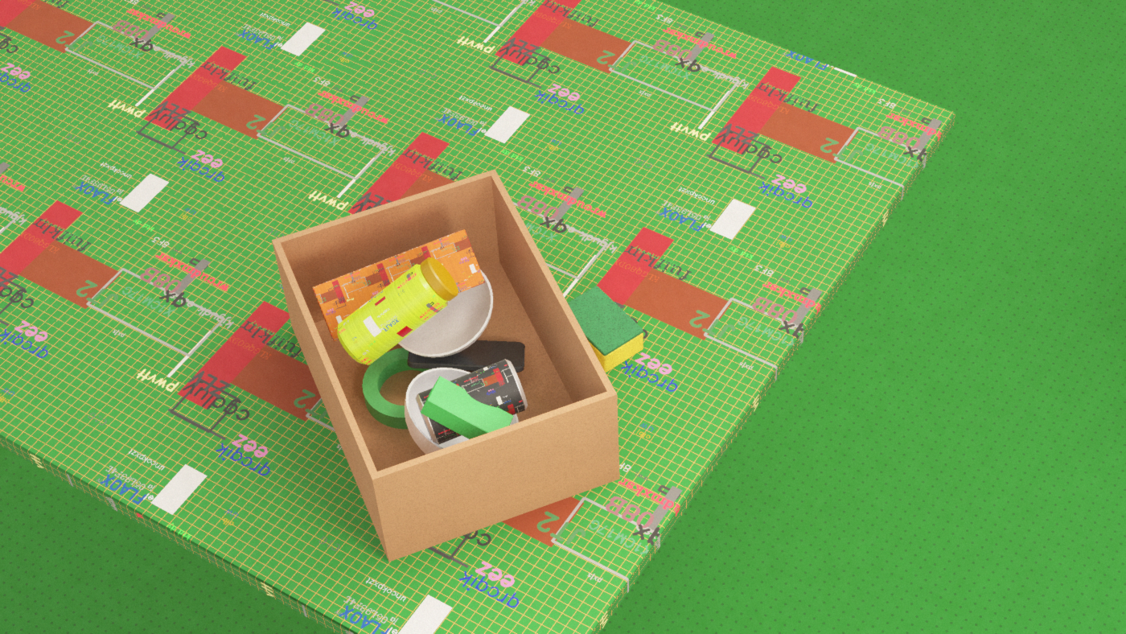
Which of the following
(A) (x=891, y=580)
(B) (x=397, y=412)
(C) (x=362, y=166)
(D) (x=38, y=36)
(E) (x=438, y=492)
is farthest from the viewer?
(A) (x=891, y=580)

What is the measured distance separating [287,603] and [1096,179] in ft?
7.287

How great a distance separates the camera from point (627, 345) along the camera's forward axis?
2.448 metres

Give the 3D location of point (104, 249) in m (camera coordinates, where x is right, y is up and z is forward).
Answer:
(-0.632, 0.094, 2.633)

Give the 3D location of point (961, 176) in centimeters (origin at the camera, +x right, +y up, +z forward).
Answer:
(81.3, 28.6, 390.0)

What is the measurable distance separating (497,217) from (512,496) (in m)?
0.407

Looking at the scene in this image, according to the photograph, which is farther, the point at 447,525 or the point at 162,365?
the point at 162,365

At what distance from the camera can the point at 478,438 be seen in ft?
7.174

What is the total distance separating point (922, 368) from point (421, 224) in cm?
142.3

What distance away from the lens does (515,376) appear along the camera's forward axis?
227.7 cm

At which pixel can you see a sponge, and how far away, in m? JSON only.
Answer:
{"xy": [606, 327], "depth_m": 2.453}

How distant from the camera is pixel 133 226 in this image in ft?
8.720

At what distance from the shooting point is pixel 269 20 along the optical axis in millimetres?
2925

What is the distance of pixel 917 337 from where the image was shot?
3634mm

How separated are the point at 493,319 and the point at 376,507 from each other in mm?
391

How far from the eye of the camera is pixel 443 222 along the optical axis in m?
2.484

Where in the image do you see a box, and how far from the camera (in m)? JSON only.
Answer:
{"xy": [462, 411], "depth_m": 2.247}

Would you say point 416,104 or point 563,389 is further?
point 416,104

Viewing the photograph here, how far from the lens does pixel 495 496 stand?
2.274 m
